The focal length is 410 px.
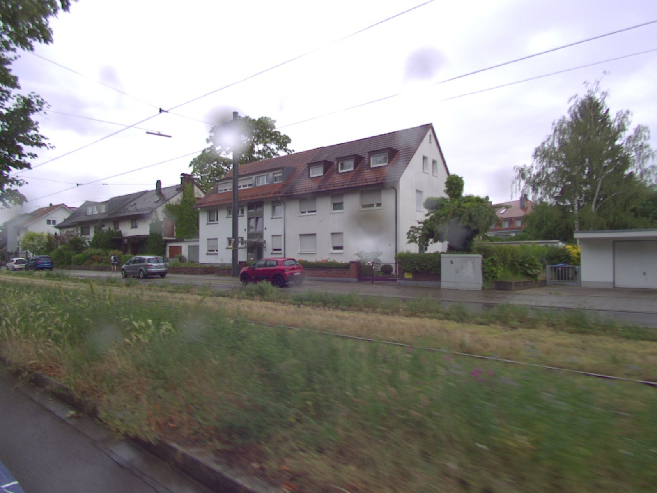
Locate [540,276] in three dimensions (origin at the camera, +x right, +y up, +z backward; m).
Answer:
(10.04, -1.37, -20.21)

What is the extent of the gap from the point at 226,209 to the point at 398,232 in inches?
701

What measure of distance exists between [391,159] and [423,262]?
10.9 m

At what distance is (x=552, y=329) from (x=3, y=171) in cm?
1352

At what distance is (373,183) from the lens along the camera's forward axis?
27516mm

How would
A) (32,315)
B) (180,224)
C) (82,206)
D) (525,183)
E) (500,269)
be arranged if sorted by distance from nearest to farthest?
(32,315) < (500,269) < (525,183) < (180,224) < (82,206)

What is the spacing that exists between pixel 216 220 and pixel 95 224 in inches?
1028

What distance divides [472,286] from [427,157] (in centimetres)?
1445

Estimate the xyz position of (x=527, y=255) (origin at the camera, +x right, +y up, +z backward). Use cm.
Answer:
(960, -41, -2054)

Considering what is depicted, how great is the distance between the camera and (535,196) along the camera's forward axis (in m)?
37.2

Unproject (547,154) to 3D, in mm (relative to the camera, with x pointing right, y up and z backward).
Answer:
(17543, 7217, -34177)

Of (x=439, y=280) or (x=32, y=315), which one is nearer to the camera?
(x=32, y=315)

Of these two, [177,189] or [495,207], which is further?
[177,189]

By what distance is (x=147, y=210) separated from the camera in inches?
1840

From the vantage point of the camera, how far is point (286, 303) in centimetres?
1349

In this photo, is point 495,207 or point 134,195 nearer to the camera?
point 495,207

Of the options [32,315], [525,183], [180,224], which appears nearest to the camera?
[32,315]

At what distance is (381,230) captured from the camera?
27.5m

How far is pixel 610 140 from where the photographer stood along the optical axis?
32.8 m

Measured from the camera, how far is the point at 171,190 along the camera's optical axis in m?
51.1

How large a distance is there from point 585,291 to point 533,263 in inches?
95.6

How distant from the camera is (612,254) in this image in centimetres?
1996

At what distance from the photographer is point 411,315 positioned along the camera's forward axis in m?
10.8
